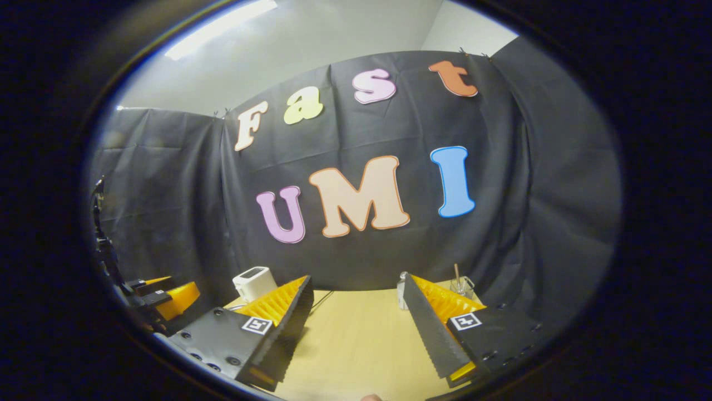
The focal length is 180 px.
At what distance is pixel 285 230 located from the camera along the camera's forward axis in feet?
2.644

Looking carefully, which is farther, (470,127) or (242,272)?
(242,272)

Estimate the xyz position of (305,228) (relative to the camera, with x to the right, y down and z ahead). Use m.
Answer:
(-0.233, 0.121, 0.779)

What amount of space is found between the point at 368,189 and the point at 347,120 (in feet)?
1.117

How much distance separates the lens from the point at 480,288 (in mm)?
648

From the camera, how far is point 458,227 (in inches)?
24.97

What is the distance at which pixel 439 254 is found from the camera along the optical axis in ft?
2.192

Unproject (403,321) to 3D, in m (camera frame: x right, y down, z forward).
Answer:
(0.167, 0.468, 0.496)

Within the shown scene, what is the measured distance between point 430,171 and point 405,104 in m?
0.328

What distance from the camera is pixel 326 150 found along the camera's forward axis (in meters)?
0.708

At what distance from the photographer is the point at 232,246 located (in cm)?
94.2

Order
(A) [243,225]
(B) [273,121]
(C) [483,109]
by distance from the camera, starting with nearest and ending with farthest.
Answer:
(C) [483,109] → (B) [273,121] → (A) [243,225]

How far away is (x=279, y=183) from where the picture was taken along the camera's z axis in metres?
0.778

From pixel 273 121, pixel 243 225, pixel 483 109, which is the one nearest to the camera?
pixel 483 109

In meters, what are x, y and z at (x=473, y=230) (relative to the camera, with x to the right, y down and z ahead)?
(0.483, 0.121, 0.619)

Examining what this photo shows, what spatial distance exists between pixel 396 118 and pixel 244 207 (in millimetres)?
916

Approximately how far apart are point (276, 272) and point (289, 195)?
510mm

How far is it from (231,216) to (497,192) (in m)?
1.398

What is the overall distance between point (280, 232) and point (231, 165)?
573 millimetres

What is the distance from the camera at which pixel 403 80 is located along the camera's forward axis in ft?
1.911

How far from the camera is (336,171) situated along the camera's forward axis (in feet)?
2.310

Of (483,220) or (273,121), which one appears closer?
(483,220)
